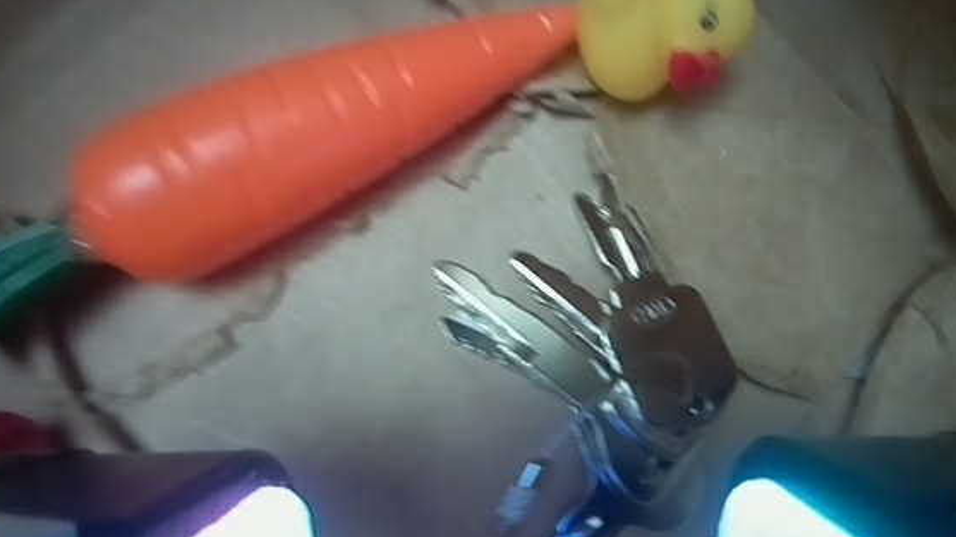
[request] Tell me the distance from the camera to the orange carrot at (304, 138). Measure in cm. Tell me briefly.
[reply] Depth: 9.0 centimetres.
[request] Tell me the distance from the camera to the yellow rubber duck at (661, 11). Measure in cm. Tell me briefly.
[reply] Depth: 9.5 centimetres.
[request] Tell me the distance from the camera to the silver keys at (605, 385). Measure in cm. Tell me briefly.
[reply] Depth: 11.1 centimetres.
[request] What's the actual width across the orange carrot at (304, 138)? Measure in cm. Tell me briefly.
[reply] Just about 2.4 centimetres.
